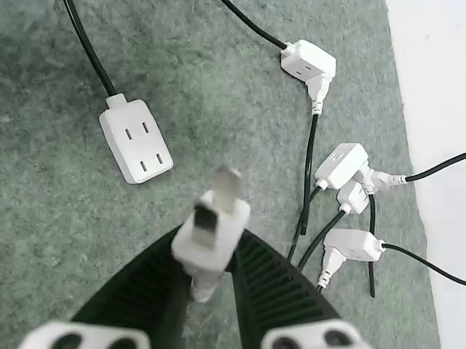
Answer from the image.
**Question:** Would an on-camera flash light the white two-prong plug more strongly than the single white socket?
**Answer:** yes

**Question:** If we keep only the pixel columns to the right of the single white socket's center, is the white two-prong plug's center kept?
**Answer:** no

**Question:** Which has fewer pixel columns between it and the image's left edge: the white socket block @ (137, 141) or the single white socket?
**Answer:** the white socket block

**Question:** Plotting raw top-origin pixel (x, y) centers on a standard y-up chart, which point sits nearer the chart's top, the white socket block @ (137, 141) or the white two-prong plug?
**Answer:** the white two-prong plug

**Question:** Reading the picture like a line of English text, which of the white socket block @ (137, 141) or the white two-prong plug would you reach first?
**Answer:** the white socket block

